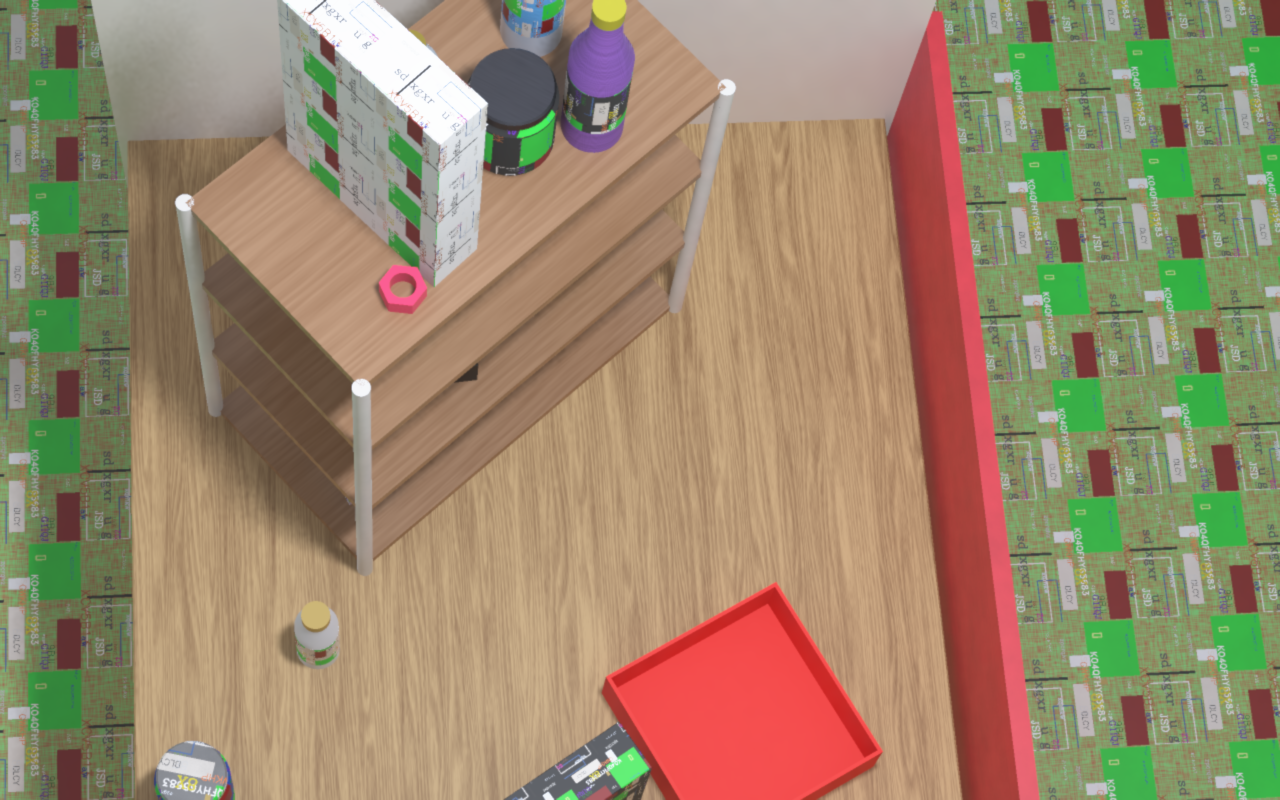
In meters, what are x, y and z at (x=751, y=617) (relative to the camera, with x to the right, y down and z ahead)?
(0.121, 0.237, 3.168)

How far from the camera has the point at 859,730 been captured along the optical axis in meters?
3.09

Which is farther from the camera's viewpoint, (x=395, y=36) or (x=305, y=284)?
(x=305, y=284)

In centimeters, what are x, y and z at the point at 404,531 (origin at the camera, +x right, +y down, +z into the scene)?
(-25.6, 14.3, 316.1)

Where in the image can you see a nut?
[402, 276]

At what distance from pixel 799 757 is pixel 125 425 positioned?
3.889 ft

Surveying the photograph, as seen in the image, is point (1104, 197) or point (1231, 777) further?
point (1104, 197)

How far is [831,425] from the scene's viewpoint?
3.26 metres

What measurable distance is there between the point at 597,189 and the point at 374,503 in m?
0.45

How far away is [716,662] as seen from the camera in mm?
3147

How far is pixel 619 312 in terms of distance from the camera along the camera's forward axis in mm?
3274

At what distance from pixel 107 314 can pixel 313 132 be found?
1354 mm

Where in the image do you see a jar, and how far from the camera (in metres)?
(516, 110), 2.647 metres

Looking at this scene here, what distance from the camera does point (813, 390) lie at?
327.3cm

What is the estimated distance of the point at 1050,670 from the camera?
3.85 m

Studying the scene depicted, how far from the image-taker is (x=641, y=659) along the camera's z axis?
3.08 m

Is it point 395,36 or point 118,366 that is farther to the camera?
point 118,366

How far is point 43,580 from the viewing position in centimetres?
377.7

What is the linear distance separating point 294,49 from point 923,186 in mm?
959
